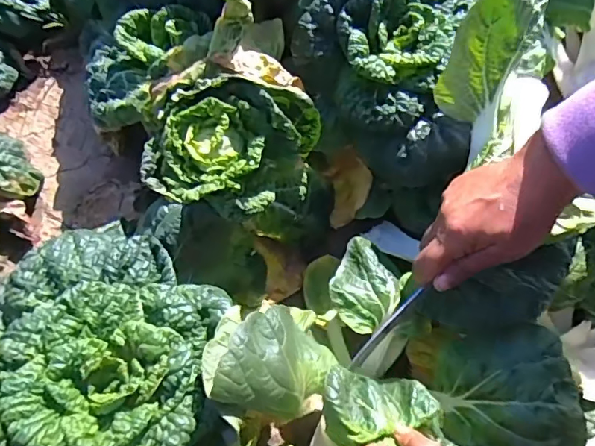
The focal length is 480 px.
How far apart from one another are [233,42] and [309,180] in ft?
0.458

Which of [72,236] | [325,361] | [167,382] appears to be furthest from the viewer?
[72,236]

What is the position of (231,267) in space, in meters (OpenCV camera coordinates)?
(-0.063, 0.042, 0.460)

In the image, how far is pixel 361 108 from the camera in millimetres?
429

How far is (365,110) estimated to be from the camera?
428mm

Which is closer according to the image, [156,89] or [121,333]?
[121,333]

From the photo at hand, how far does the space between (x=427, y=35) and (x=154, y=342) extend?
35.1 centimetres

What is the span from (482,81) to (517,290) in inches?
7.09

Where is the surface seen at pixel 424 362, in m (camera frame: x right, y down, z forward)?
(0.119, 0.131, 0.456)

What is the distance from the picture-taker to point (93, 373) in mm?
344

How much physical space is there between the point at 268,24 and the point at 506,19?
8.24 inches

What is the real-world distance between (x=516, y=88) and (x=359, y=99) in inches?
6.98

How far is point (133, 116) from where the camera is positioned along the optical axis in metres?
0.447

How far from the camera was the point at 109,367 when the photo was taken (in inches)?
13.77

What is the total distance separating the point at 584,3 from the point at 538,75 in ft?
0.270

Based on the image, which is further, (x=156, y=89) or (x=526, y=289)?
(x=156, y=89)

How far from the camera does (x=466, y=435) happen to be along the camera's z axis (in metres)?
0.382

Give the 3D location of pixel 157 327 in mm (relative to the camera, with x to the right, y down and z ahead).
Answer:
(-100, 75, 348)

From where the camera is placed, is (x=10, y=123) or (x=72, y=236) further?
(x=10, y=123)

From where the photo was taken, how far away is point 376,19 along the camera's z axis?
0.433 metres

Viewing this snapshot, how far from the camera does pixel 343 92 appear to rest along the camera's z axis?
43.8cm

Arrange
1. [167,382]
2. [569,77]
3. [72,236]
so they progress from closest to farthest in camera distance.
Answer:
[167,382] < [72,236] < [569,77]

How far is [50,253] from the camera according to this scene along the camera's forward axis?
0.401m
